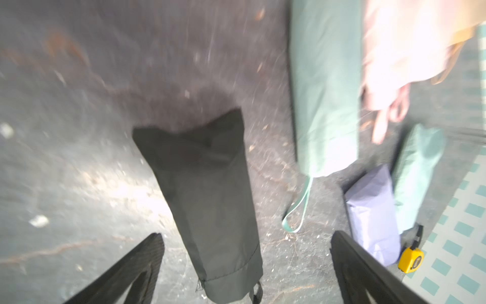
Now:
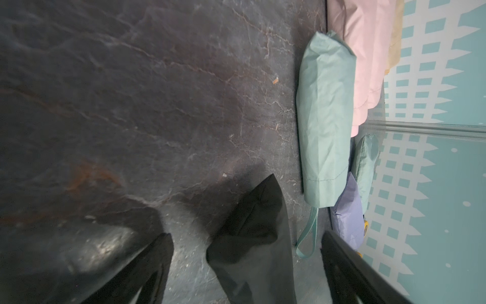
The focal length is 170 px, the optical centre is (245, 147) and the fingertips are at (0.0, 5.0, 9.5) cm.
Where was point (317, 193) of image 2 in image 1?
[306, 156]
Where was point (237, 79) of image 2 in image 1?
[207, 0]
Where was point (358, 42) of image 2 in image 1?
out of view
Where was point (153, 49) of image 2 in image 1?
out of view
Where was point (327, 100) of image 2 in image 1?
[316, 35]
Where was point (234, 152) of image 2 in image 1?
[199, 75]
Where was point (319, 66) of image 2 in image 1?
out of view
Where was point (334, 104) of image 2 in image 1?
[326, 40]
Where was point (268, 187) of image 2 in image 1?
[227, 115]
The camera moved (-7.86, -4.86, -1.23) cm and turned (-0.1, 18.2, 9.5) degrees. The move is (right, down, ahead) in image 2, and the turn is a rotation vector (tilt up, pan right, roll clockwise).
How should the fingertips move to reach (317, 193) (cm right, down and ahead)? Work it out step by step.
Same point in image 1: (306, 156)
Lens distortion: small
Corrected for the turn = (306, 156) rotated by (0.1, -18.2, -9.5) degrees = (250, 150)
Shift in x = 250 − 317 = -67 px
Pixels from centre = 250 − 245 = 5 px
Depth = (focal length × move right − pixels from centre × move ahead) ÷ shift = (170 × (-7.86) − 5 × (-1.23)) ÷ (-67) = (-1336.2 − (-6.15)) ÷ (-67) = -1330.05 ÷ (-67) = 19.9 cm
Right of the camera ≈ 8.4 cm
Down from the camera ≈ 5.0 cm
Offset = (right, down, depth) − fingertips = (8.4, 5.0, 19.9) − (0.0, 5.0, 9.5) = (8.4, 0.0, 10.4) cm
Is that point where the fingertips would close? no
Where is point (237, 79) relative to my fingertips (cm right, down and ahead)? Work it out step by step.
Same point in image 1: (207, 0)
Lens distortion: small
Corrected for the turn = (207, 0) rotated by (0.1, -18.2, -9.5) degrees = (114, -10)
Shift in x = 114 − 237 = -123 px
Pixels from centre = 114 − 245 = -131 px
Depth = (focal length × move right − pixels from centre × move ahead) ÷ shift = (170 × (-7.86) − (-131) × (-1.23)) ÷ (-123) = (-1336.2 − 161.13) ÷ (-123) = -1497.33 ÷ (-123) = 12.2 cm
Right of the camera ≈ -0.6 cm
Down from the camera ≈ -4.6 cm
Offset = (right, down, depth) − fingertips = (-0.6, -4.6, 12.2) − (0.0, 5.0, 9.5) = (-0.6, -9.6, 2.7) cm
Is that point where the fingertips would close? no
